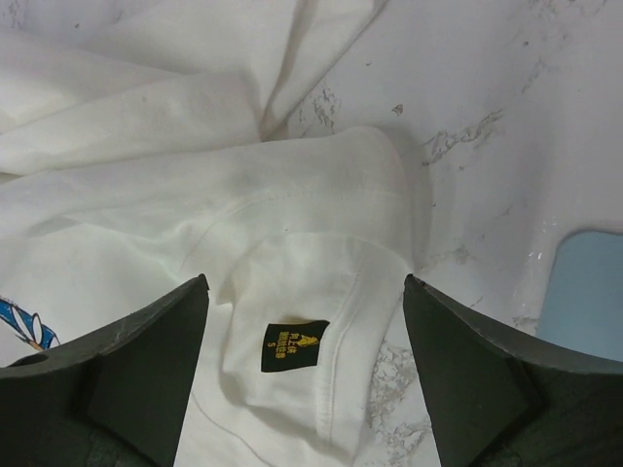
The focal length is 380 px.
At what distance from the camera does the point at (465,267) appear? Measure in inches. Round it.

7 in

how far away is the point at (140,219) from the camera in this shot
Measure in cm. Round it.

21 cm

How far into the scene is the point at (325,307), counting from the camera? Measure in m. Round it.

0.20 m

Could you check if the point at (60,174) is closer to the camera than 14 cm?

no

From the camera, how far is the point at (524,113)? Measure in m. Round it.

0.16 m

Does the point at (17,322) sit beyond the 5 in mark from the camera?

yes

